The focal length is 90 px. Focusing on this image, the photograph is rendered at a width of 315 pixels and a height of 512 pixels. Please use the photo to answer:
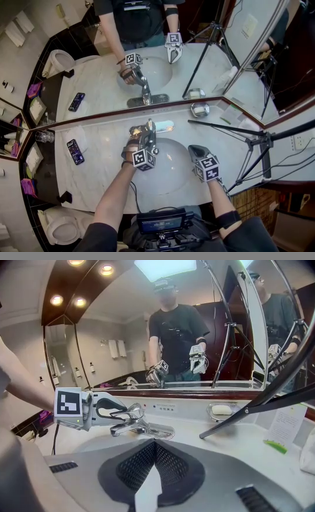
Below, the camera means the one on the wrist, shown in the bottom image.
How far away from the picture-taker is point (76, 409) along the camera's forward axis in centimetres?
14.9

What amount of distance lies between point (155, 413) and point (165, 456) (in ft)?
1.049

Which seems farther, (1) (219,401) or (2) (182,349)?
(2) (182,349)

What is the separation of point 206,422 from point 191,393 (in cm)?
13.0

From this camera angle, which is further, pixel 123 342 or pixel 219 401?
pixel 123 342

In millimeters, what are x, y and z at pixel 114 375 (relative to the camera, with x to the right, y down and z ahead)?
(-855, -213, 1661)

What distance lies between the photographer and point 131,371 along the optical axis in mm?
2081

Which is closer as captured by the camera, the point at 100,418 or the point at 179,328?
the point at 100,418

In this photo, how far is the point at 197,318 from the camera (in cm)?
65.6

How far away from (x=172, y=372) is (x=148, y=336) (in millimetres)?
1253

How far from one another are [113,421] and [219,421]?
0.300 meters

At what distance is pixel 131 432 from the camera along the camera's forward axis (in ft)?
1.043

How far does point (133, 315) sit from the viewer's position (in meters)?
1.642

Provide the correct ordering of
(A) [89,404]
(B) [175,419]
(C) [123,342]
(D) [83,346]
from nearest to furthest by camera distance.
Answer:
(A) [89,404] < (B) [175,419] < (D) [83,346] < (C) [123,342]

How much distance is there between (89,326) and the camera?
3.754 feet

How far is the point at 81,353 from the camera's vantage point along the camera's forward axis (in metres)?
1.096

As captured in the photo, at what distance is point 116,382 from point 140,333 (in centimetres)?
116.3

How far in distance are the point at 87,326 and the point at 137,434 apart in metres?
1.846

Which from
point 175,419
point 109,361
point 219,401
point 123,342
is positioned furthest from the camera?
point 123,342

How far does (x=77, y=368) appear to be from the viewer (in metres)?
1.070

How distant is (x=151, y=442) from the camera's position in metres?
0.093

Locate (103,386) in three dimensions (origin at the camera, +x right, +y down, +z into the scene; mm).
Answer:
(-903, -6, 1342)

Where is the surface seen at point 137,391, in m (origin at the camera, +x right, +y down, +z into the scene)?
(-0.091, 0.023, 0.406)
